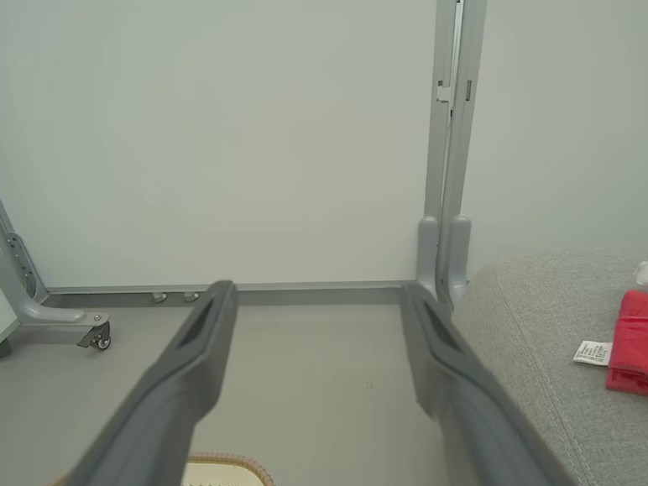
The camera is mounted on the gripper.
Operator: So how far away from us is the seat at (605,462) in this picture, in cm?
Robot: 27.9cm.
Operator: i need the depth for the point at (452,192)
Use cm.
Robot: 84.8cm.
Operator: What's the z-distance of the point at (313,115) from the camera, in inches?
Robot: 31.3in.
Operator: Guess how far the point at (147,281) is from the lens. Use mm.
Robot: 984mm.
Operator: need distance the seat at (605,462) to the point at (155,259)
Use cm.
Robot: 90.5cm.
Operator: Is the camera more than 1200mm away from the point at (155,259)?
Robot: No.
